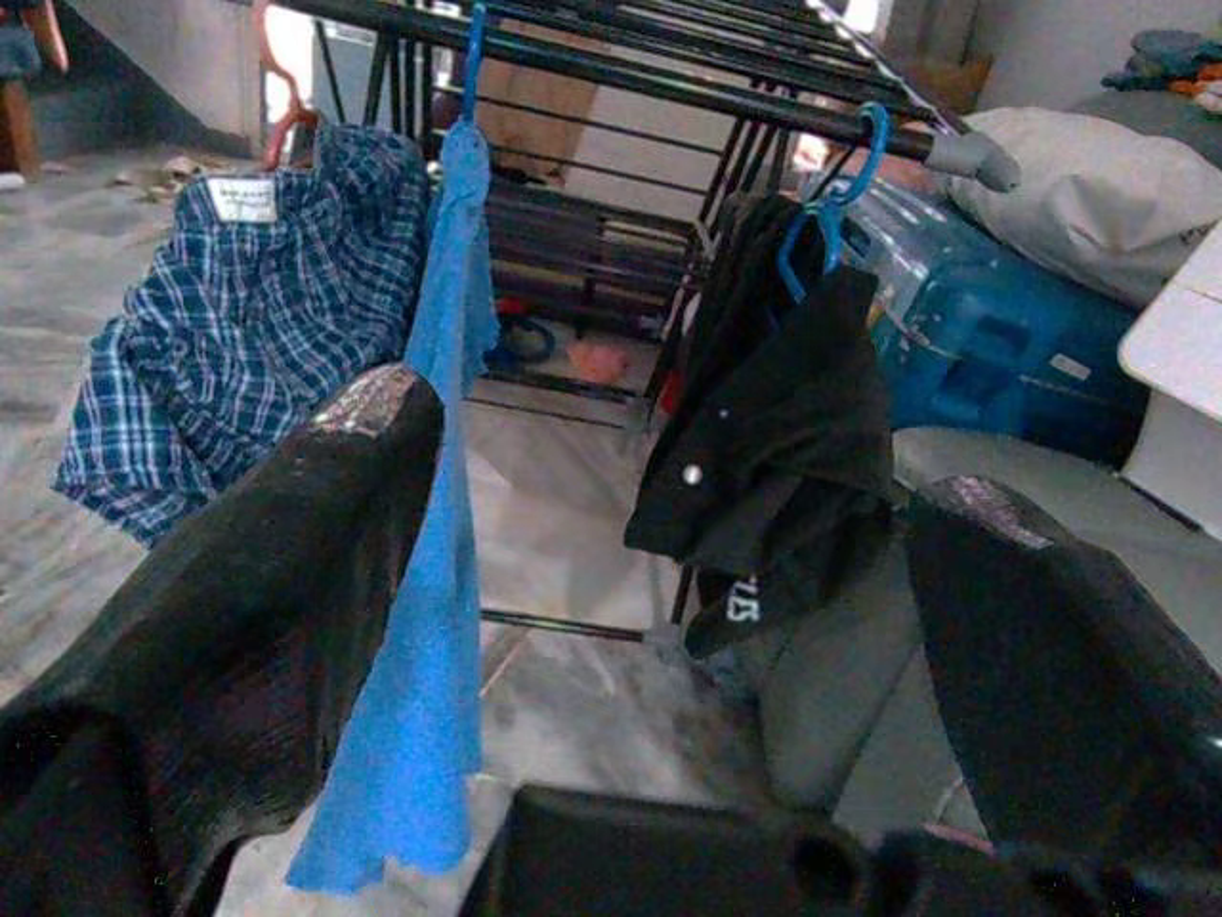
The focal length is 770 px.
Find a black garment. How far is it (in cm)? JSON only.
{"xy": [774, 447], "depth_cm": 54.0}
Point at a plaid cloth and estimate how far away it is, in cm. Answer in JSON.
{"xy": [252, 316], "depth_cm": 44.8}
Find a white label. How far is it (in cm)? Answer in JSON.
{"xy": [239, 199], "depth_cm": 44.0}
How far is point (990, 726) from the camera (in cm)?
8.4
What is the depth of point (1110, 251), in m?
0.834
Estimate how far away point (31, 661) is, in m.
0.949
